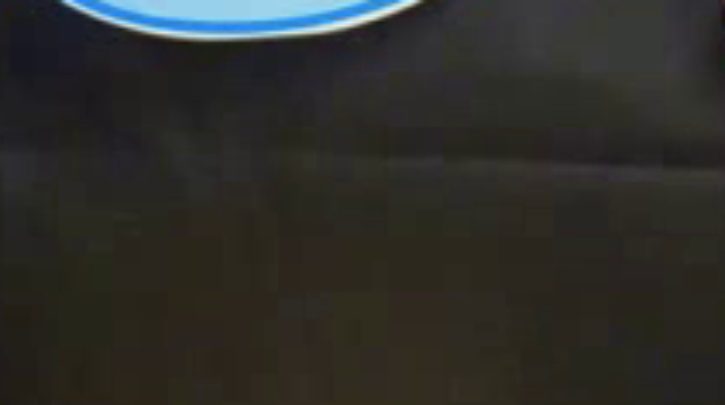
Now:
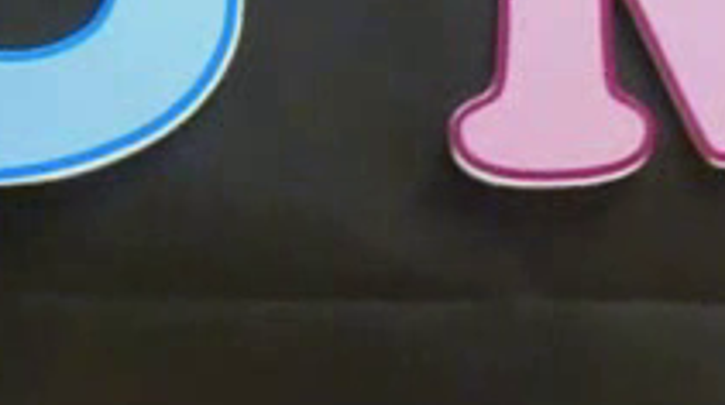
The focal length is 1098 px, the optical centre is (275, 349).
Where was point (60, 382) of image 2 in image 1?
[325, 252]
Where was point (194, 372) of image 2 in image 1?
[466, 243]
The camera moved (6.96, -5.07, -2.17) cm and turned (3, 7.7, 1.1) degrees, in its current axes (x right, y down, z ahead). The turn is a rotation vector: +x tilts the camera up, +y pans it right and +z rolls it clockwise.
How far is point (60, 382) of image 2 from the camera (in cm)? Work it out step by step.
Same point in image 1: (325, 252)
Lens distortion: too large to triangulate
Depth ≈ 62.8 cm
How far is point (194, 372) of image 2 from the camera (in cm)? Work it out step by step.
Same point in image 1: (466, 243)
Lens distortion: too large to triangulate
Depth ≈ 62.9 cm
